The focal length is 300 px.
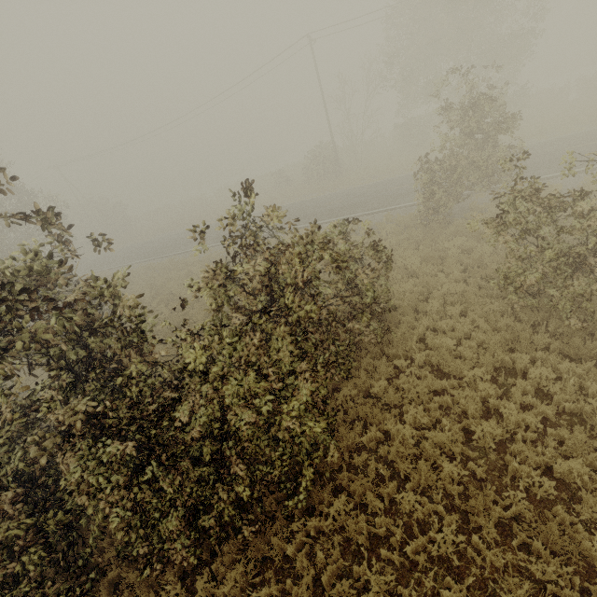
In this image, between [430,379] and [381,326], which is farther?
[381,326]

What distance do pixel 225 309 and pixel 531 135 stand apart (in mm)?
25308

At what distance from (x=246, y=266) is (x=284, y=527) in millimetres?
5454

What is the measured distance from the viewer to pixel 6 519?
5.04m

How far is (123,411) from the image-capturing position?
203 inches

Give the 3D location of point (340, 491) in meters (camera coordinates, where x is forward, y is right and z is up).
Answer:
(6.45, 0.92, -4.16)

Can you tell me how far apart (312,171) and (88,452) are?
3087cm

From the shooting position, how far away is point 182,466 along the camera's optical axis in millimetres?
5402

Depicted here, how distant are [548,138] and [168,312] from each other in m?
27.4

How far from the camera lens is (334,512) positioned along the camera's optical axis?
577cm

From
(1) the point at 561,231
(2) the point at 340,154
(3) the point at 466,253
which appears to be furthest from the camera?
(2) the point at 340,154

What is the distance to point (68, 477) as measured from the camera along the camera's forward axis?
5117 millimetres

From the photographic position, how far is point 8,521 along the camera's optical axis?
15.9 feet

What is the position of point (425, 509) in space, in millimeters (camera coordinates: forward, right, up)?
(5547, 2366, -3926)

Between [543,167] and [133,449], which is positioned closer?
[133,449]

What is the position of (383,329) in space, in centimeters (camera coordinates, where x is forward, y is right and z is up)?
(957, 274, -100)

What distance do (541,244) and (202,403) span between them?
8.55 m

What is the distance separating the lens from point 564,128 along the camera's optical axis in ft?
68.3

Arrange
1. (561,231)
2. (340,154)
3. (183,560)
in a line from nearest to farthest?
(183,560)
(561,231)
(340,154)

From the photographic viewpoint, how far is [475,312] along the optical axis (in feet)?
30.1

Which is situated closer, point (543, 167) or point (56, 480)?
point (56, 480)
